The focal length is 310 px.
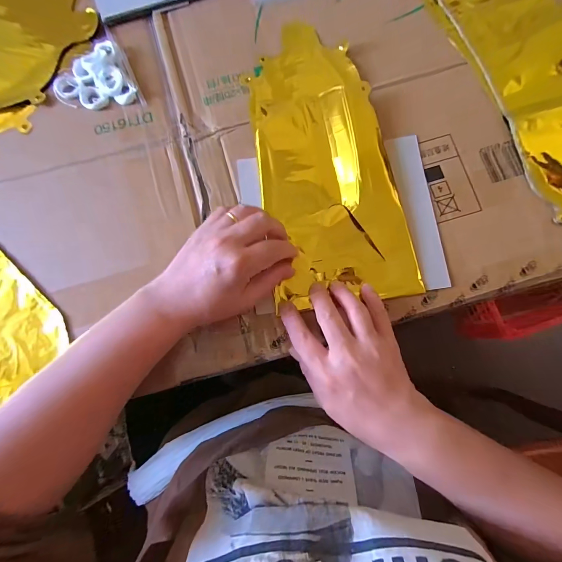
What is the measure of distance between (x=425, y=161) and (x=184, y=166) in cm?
25.6

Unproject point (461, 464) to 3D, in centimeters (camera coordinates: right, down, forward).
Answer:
(14.6, 14.8, 25.1)

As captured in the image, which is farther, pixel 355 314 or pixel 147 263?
pixel 147 263

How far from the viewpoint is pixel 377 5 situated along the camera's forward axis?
14.45 inches

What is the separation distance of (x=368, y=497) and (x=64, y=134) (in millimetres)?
488

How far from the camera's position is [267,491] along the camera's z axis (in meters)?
0.24

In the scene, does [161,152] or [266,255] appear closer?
[266,255]

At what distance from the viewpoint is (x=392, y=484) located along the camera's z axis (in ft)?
1.01

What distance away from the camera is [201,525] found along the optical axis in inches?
9.28

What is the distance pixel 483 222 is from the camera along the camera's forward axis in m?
0.32

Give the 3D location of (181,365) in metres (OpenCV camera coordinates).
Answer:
(-0.094, 0.079, 0.292)

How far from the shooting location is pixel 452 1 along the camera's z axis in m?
0.36

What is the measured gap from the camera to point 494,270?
0.31 metres

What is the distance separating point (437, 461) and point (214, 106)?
402 mm

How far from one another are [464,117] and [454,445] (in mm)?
327

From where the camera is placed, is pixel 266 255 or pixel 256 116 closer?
pixel 266 255

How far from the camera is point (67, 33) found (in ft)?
1.25

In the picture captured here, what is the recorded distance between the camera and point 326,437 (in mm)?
347

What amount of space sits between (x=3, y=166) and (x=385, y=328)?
426 mm

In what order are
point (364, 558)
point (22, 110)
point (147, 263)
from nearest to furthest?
point (364, 558), point (147, 263), point (22, 110)

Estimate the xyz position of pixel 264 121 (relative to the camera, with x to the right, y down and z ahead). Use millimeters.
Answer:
(-17, -169, 329)

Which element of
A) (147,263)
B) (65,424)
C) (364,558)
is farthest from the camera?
(147,263)

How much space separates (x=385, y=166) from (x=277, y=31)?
0.21m
